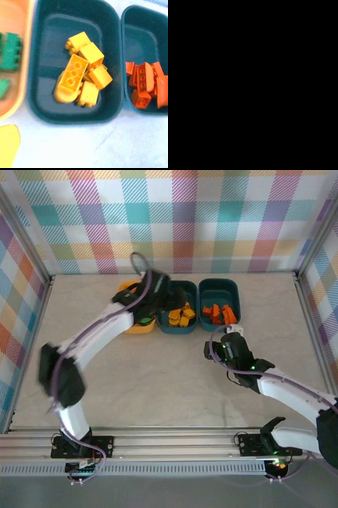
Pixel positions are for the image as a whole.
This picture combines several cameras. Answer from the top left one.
How far must the jaws travel forward to reach the level of the yellow-orange bin at <23, 93>? Report lengths in cm. A rough figure will do. Return JSON.
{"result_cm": 11}
How far is the yellow-orange bin at <23, 93> displaced sideways from the gripper fingers? Report lengths in cm. A rough figure will do. Return JSON. Count right as positive.
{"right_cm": -10}
